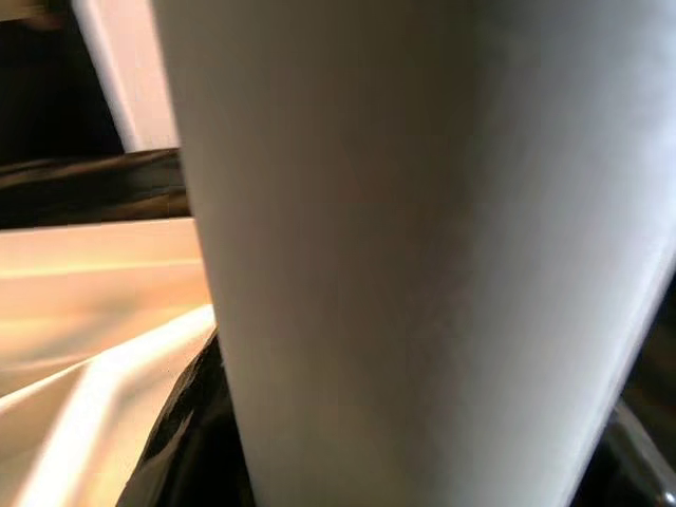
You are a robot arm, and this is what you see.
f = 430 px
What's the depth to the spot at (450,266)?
About 4.8 centimeters
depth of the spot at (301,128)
About 4.5 centimeters
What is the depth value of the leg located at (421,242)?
About 4.7 centimeters
